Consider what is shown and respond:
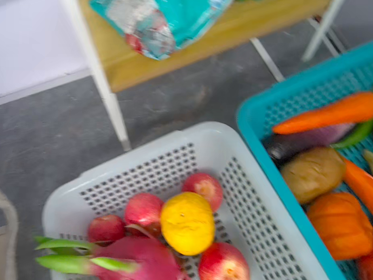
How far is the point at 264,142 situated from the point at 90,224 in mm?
267

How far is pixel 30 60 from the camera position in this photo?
49.9cm

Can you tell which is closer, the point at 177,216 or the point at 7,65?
the point at 177,216

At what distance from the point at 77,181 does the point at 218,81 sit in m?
0.31

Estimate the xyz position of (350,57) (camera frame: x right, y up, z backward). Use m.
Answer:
(0.199, 0.096, -0.405)

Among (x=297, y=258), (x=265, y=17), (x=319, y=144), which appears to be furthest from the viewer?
(x=319, y=144)

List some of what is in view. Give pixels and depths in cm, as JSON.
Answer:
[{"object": "teal basket", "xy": [330, 73], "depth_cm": 39.8}, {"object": "red apple", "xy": [223, 272], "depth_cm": 32.9}, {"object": "dragon fruit", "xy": [140, 278], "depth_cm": 28.9}]

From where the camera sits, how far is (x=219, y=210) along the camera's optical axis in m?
0.41

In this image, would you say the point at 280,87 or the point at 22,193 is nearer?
the point at 280,87

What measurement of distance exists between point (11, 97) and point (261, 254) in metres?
0.54

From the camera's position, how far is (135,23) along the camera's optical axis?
0.32 m

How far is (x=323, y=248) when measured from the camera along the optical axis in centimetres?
30.1

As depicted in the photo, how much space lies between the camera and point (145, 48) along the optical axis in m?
0.32

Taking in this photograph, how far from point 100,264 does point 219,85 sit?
35.3cm

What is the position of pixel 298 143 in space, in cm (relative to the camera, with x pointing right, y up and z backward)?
(14.6, -0.6, -41.8)

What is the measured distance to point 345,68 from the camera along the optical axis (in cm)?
40.4

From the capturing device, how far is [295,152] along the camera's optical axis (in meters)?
0.41

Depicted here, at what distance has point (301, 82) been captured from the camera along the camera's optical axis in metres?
0.39
